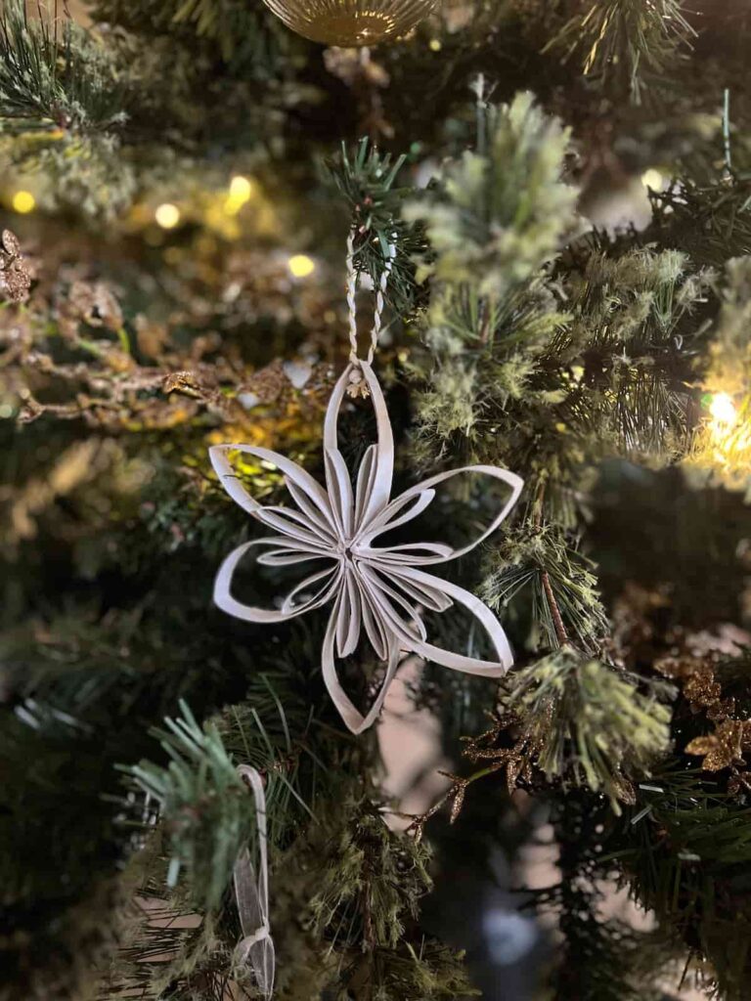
How long is the string loop at pixel (378, 300), measured along its longest visible side in cm? Roughly 4.6cm.
what is distance of the ornament petal at pixel (381, 450) to the camera
[cm] Its depth is about 35.9cm.
gripper aperture needed for the ornament petal at pixel (381, 450) in cm? Something like 2.1cm.
